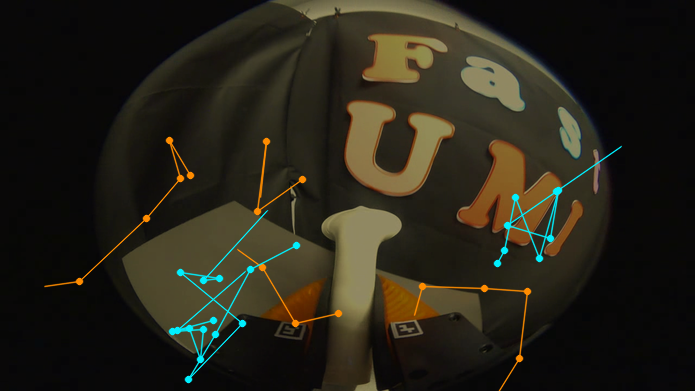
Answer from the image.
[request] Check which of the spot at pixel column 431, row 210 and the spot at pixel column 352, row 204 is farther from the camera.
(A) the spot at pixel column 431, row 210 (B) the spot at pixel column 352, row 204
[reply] (B) the spot at pixel column 352, row 204
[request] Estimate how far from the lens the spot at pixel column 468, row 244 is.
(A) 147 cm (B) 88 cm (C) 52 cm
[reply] (C) 52 cm
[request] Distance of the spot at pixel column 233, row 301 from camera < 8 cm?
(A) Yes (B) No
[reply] (B) No
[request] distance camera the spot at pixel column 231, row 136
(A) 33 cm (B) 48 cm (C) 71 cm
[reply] (B) 48 cm
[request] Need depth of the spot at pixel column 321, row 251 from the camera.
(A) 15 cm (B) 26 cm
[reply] (B) 26 cm
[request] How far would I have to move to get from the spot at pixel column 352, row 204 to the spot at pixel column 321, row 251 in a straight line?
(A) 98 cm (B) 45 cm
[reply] (B) 45 cm
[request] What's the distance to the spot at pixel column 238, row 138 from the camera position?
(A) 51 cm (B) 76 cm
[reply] (A) 51 cm
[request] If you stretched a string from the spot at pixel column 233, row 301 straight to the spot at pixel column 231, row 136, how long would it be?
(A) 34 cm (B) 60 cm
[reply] (B) 60 cm
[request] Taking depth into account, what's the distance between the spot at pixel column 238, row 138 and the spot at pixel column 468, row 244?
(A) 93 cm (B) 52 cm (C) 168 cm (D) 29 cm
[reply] (A) 93 cm
